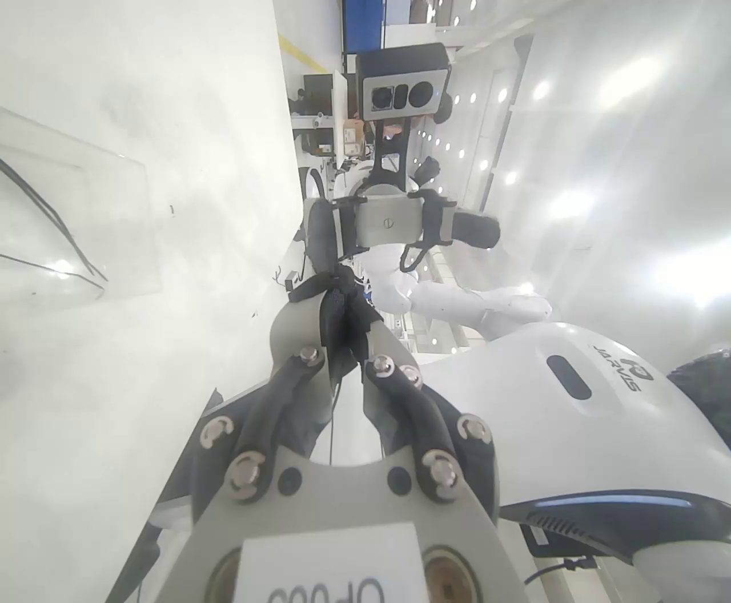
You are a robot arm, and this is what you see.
Question: Which object, the point at (650, 108) or the point at (306, 106), has more distance to the camera?
Answer: the point at (650, 108)

Question: Calculate the distance from the point at (584, 212) to the point at (59, 219).
Answer: 4.92 m

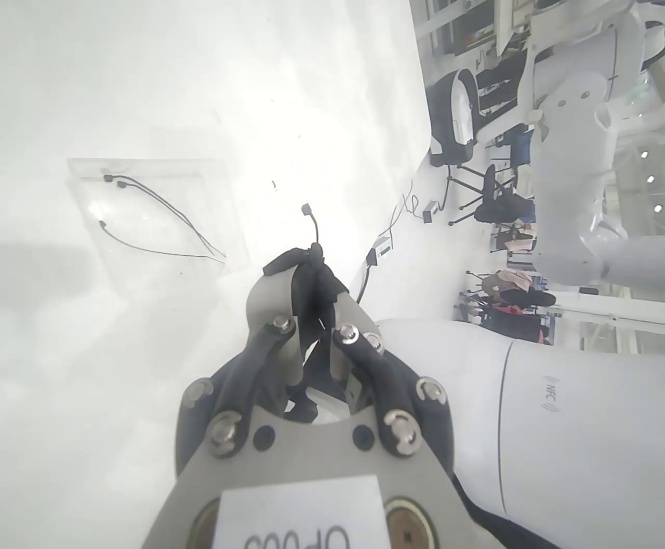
Question: Which object, the point at (469, 140) or the point at (68, 421), has more distance to the camera?
Answer: the point at (469, 140)

Question: Calculate the distance from the point at (469, 140) to the point at (495, 461).
Answer: 2.46 m

